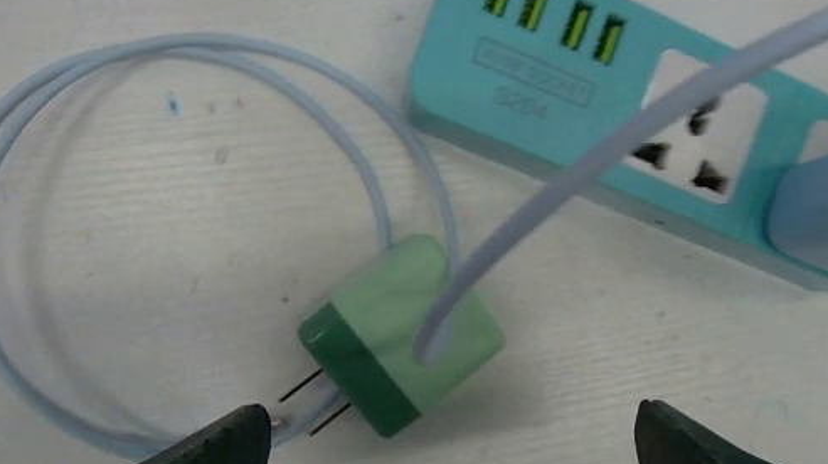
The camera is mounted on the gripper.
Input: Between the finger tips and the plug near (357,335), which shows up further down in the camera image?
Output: The finger tips
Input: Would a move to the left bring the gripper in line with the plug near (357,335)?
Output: Yes
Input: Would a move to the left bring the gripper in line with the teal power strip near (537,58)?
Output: No
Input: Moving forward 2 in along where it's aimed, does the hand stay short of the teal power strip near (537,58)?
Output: Yes
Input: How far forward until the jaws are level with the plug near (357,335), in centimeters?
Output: 2.8 cm
